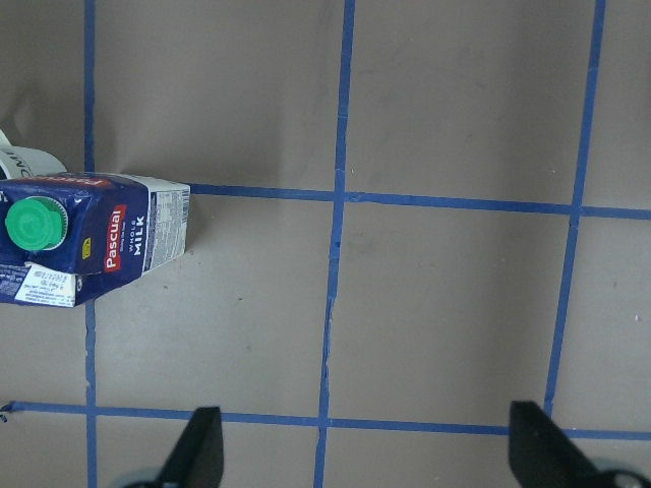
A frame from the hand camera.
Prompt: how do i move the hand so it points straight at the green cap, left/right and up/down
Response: 180 millimeters left, then 59 millimeters up

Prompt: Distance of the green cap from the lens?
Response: 272 millimeters

